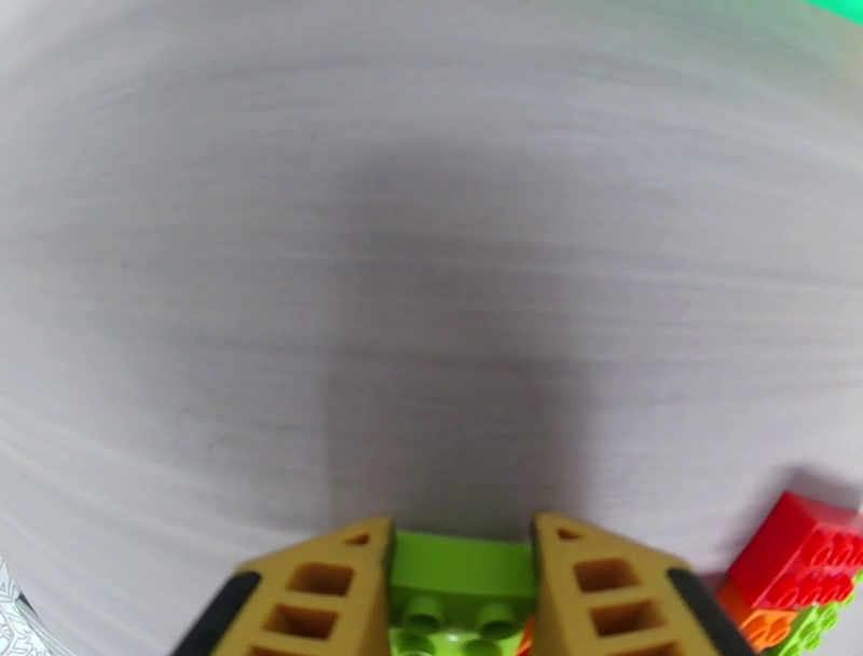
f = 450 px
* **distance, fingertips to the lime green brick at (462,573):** 15 mm
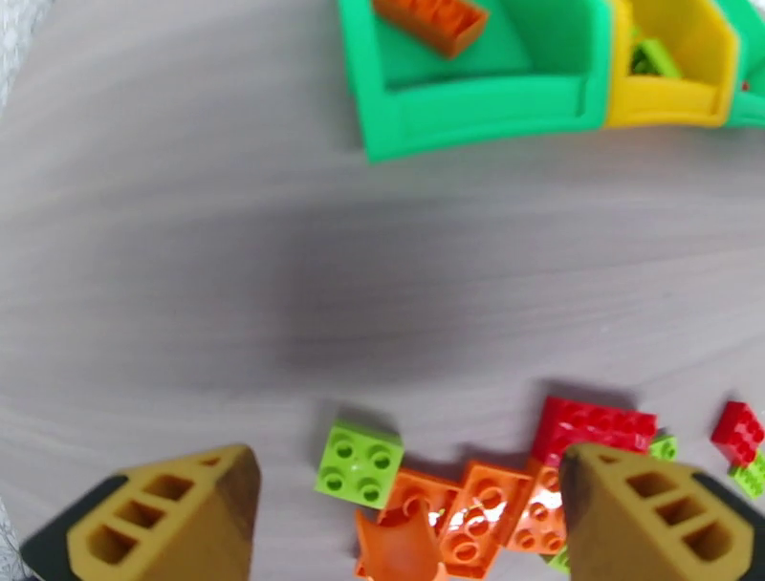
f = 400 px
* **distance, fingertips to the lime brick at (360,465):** 72 mm
